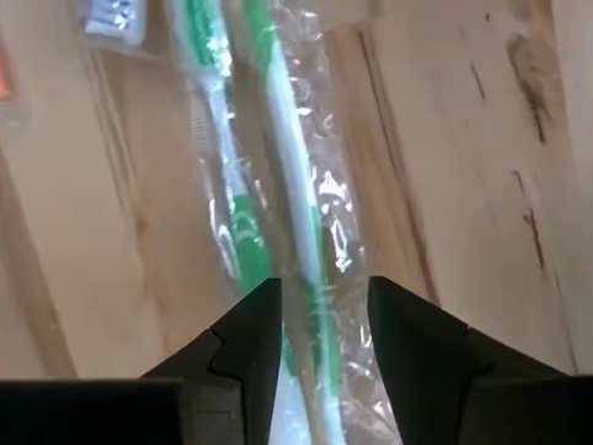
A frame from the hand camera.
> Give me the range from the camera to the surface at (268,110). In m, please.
0.12 metres
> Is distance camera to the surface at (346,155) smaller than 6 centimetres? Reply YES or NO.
NO
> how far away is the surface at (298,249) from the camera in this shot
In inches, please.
5 inches
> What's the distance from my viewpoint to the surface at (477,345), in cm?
7 centimetres
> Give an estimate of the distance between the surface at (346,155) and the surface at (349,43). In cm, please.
3 centimetres
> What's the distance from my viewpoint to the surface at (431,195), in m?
0.12 metres
